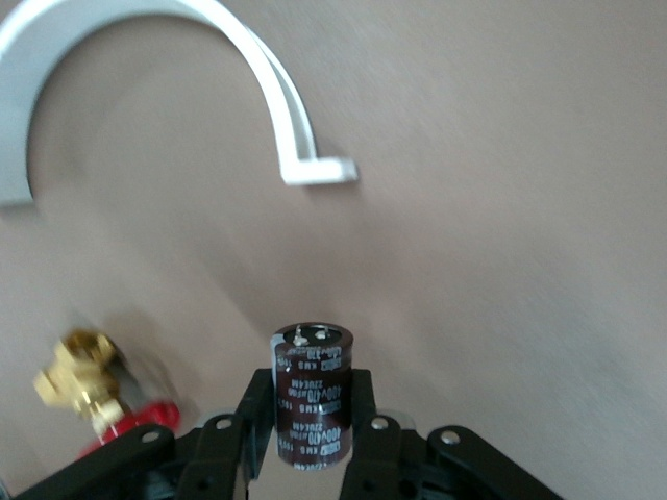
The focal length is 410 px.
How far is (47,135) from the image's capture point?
8.14 inches

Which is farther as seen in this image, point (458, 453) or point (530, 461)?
point (530, 461)

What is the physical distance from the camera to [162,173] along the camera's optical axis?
19.9 cm

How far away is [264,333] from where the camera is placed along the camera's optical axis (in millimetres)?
205

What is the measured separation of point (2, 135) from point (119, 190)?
57 millimetres

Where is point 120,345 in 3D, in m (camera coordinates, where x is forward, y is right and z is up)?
(0.222, -0.120, -0.050)

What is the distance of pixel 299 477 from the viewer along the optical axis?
0.713 ft

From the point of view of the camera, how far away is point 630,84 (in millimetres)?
158

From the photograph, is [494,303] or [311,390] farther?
[494,303]

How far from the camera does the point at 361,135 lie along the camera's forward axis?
179 mm

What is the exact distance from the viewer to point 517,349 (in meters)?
0.18

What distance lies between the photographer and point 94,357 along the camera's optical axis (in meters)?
0.21

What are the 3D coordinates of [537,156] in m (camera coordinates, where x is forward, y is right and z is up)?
(0.168, 0.084, 0.041)

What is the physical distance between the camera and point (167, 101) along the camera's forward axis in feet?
0.63

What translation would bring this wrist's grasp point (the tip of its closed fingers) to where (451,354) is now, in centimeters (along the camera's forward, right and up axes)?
(2.6, 6.5, 1.5)

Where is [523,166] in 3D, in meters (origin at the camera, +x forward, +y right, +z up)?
(0.170, 0.079, 0.037)

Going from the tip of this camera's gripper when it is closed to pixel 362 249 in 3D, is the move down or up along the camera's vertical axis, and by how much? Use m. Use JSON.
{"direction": "up", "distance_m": 0.065}

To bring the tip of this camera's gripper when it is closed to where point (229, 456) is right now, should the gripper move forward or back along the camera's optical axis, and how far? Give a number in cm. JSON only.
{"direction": "back", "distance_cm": 6.8}

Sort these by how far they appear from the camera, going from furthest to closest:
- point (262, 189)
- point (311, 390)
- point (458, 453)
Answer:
point (262, 189) → point (311, 390) → point (458, 453)

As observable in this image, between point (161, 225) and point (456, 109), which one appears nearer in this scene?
point (456, 109)

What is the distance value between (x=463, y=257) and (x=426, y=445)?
3.60 inches

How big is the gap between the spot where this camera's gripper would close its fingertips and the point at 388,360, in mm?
49

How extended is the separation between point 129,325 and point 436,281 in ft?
0.54

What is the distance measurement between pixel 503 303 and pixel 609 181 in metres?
0.07

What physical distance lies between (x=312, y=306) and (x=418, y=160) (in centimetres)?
8.5

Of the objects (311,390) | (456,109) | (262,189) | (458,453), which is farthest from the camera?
(262,189)
